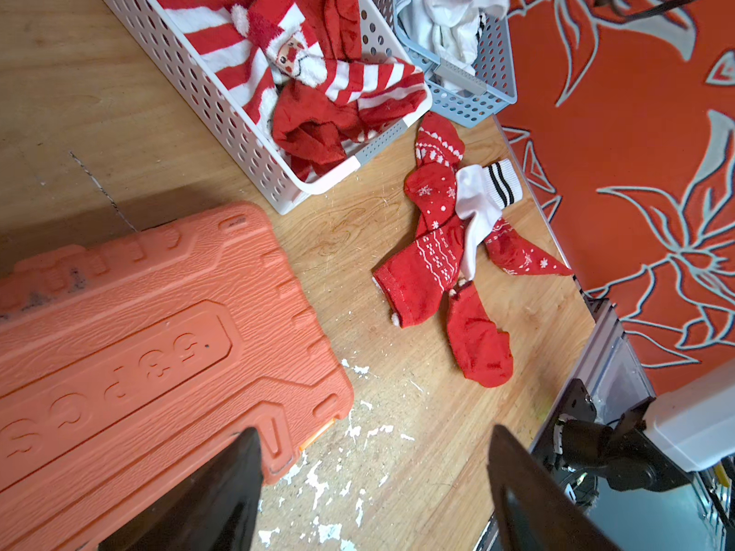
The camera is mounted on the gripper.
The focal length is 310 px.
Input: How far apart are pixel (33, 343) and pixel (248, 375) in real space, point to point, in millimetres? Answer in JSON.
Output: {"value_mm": 117}
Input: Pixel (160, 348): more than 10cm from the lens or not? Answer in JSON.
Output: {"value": true}
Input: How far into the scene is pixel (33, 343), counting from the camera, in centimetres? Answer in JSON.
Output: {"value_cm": 18}
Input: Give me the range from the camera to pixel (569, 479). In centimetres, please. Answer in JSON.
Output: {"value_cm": 46}
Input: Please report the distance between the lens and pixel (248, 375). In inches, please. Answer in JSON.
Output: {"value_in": 9}
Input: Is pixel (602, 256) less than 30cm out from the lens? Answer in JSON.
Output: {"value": false}
